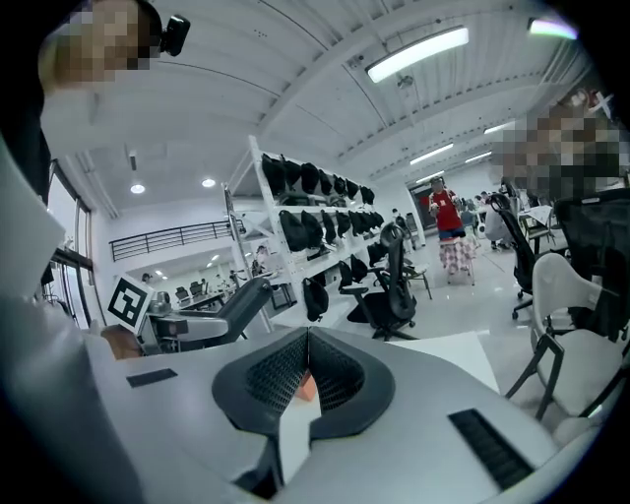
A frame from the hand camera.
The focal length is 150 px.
(1) Which is closer: the spot at pixel (255, 162), the spot at pixel (318, 174)?
Solution: The spot at pixel (255, 162)
(2) 90 centimetres — is the spot at pixel (356, 316) closer than that to the camera? Reply YES or NO.
Solution: NO
(3) Answer this for the image: the spot at pixel (394, 300) closer to the camera than the spot at pixel (289, 154)? Reply YES or NO.
Solution: YES
